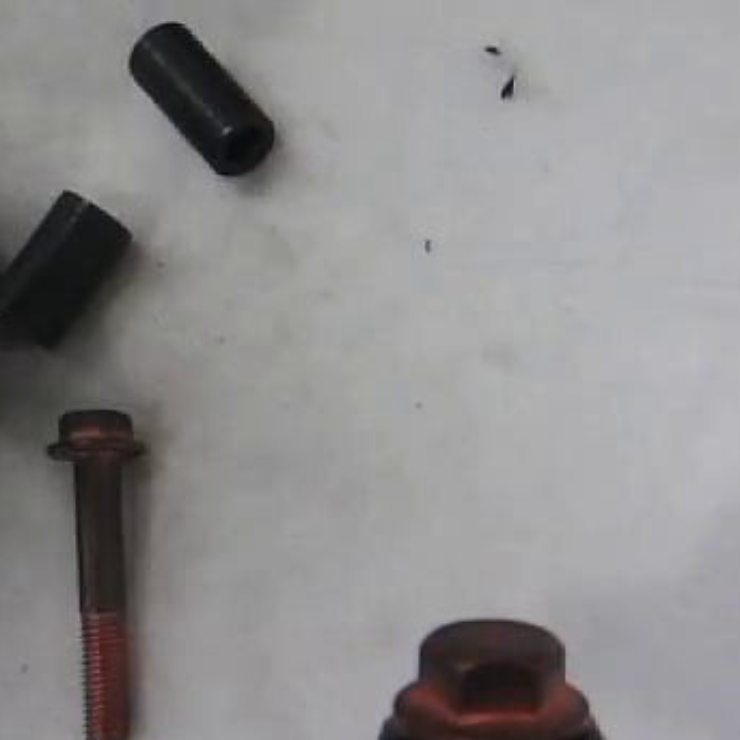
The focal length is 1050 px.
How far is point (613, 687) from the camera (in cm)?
22.1
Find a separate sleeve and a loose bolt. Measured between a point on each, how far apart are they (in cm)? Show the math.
Separate sleeve: at (201, 98), depth ≈ 23.9 cm
Loose bolt: at (104, 572), depth ≈ 22.8 cm
Offset in the image plane ≈ 10.7 cm
Depth offset = 23.9 - 22.8 = 1.1 cm
Straight-line distance = √(offset in the image plane² + depth offset²) = √(10.7² + 1.1²) = 10.8 cm
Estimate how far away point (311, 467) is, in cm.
23.4
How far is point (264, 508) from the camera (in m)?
0.23
